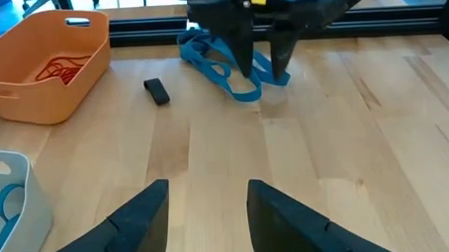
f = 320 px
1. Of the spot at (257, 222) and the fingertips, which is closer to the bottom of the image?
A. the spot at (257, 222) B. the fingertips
A.
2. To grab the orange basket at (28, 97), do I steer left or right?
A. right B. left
B.
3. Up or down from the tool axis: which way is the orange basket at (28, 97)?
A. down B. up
A.
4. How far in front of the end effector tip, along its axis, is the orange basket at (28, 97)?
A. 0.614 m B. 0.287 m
B.
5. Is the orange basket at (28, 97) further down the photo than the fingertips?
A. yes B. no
B.
